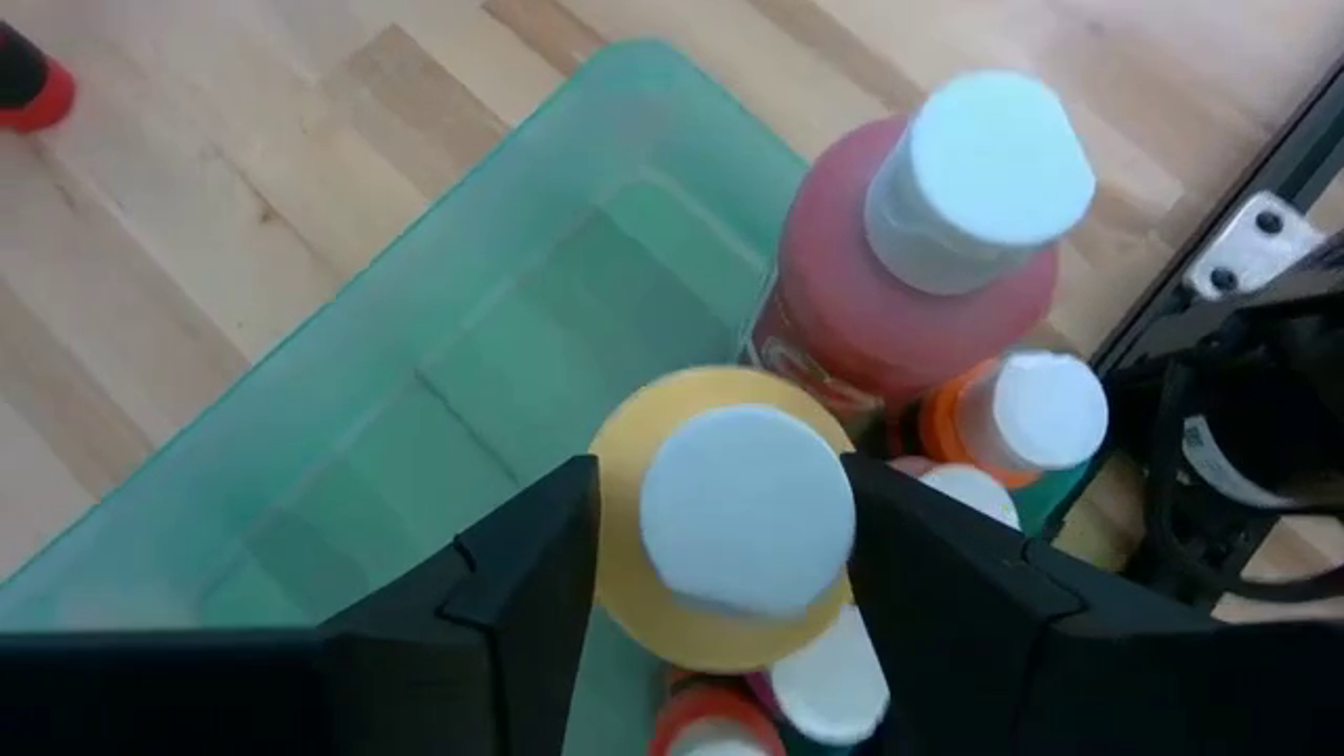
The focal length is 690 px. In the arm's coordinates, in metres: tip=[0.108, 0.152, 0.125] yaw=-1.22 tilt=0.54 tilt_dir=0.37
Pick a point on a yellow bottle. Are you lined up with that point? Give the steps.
Yellow bottle: at (725, 528)
Spot straight below the gripper: (734, 489)
Error right in the picture: about -0.003 m
Error up in the picture: about -0.005 m
Picture right, in the arm's axes = (cos(yaw), sin(yaw)) = (cos(-1.22), sin(-1.22)) = (0.344, -0.939)
Picture up, in the arm's axes = (-sin(yaw), cos(yaw)) = (0.939, 0.344)
Move = error right * picture right + error up * picture up = -0.003 * (0.344, -0.939) + (-0.005) * (0.939, 0.344) = (-0.006, 0.001) m
Goal = tip + move = (0.108, 0.152) + (-0.006, 0.001) = (0.102, 0.153) m
Distance to move = sqrt((-0.006)^2 + 0.001^2) = 0.006 m
Lined up (within 0.02 m)? 0.006 < 0.02, so yes
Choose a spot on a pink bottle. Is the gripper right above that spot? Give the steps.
Pink bottle: at (925, 234)
Spot straight below the gripper: (734, 489)
Error right in the picture: about 0.027 m
Error up in the picture: about 0.036 m
Picture right, in the arm's axes = (cos(yaw), sin(yaw)) = (cos(-1.22), sin(-1.22)) = (0.344, -0.939)
Picture up, in the arm's axes = (-sin(yaw), cos(yaw)) = (0.939, 0.344)
Move = error right * picture right + error up * picture up = 0.027 * (0.344, -0.939) + 0.036 * (0.939, 0.344) = (0.043, -0.013) m
Goal = tip + move = (0.108, 0.152) + (0.043, -0.013) = (0.151, 0.139) m
Distance to move = sqrt(0.043^2 + (-0.013)^2) = 0.045 m
Lined up (within 0.02 m)? 0.045 >= 0.02, so no
